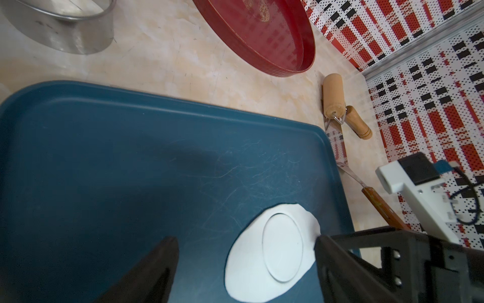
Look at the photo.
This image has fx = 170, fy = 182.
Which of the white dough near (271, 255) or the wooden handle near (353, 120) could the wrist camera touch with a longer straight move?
the wooden handle
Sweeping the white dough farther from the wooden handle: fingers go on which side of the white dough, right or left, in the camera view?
right
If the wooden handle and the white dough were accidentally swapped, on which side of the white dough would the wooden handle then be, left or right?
left
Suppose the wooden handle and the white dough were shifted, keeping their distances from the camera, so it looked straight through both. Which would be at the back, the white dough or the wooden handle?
the wooden handle
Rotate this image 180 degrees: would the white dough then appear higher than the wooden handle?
yes
